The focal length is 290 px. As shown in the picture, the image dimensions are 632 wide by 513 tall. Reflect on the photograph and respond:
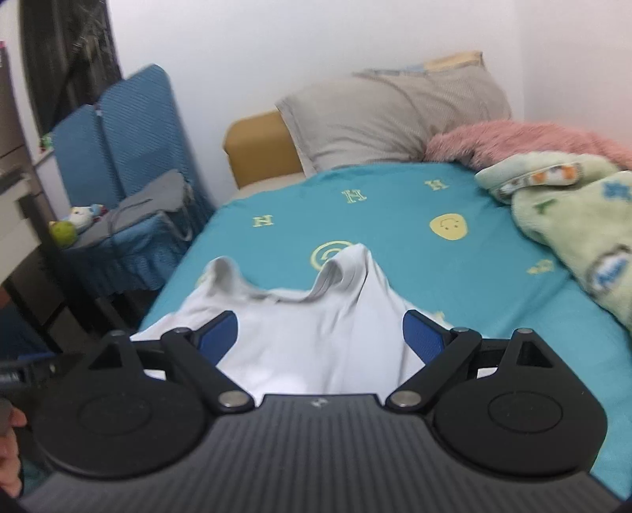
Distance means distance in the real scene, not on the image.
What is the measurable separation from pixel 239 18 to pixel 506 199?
97.3 centimetres

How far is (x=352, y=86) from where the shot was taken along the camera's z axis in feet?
2.418

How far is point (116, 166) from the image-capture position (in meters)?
1.003

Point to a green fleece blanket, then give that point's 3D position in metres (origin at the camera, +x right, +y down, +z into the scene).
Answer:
[573,221], at (0.354, -0.033, 0.299)

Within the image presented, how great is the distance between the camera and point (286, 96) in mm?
809

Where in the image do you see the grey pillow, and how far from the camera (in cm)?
[395, 118], 70.9 cm

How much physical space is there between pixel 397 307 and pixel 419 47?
34.98 inches

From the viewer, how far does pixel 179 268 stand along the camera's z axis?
549 millimetres

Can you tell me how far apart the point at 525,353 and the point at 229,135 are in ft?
3.264

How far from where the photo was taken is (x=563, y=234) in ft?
1.011

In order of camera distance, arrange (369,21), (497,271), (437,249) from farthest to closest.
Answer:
(369,21) → (437,249) → (497,271)

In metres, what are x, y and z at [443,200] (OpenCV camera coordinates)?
(0.241, -0.088, 0.542)

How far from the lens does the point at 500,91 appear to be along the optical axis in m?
0.698

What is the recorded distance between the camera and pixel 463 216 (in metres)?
0.481

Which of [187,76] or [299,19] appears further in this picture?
[187,76]

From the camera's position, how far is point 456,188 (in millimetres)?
572

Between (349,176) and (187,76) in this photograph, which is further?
(187,76)

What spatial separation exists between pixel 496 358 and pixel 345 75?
0.886m

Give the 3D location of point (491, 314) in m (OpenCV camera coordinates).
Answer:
(0.198, 0.081, 0.295)
